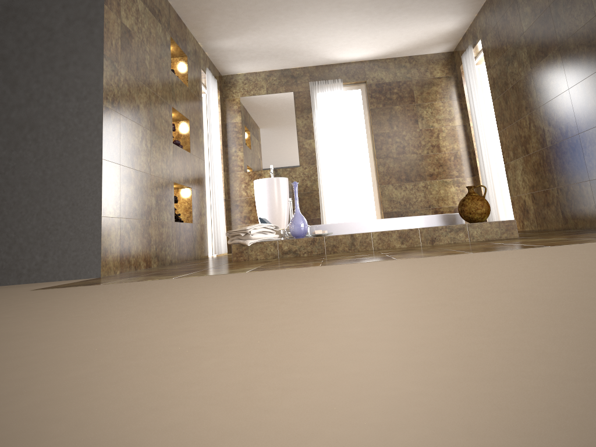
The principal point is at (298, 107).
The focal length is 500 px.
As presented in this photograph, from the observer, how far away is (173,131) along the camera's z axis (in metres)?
5.01

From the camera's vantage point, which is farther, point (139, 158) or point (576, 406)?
point (139, 158)

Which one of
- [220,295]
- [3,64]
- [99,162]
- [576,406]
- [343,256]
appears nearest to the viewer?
[576,406]

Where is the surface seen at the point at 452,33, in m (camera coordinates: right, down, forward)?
(1.99, -0.96, 6.48)

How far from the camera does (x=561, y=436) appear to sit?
1.02 feet

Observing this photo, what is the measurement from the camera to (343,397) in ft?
1.37

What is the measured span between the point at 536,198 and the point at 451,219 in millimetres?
1328

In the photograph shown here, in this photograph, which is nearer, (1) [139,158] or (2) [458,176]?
(1) [139,158]

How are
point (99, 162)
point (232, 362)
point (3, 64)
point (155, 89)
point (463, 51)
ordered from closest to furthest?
point (232, 362) → point (99, 162) → point (3, 64) → point (155, 89) → point (463, 51)

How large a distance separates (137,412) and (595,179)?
13.1ft

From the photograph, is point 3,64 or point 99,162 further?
point 3,64

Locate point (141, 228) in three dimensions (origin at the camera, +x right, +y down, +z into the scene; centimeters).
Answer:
(-115, 89, 371)

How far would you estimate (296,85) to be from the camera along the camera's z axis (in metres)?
7.20

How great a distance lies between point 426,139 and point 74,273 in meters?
4.98

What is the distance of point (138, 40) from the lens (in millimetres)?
4041

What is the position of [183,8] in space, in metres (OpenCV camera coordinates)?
(-1.18, -1.02, 5.16)

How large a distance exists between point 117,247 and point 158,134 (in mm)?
1217

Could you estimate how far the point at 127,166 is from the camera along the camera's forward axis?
356cm

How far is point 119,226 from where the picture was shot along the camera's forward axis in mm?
3321

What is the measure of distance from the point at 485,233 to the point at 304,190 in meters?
3.57

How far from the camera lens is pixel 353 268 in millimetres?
1945

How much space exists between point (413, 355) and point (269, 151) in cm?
648

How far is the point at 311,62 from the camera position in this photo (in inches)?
280
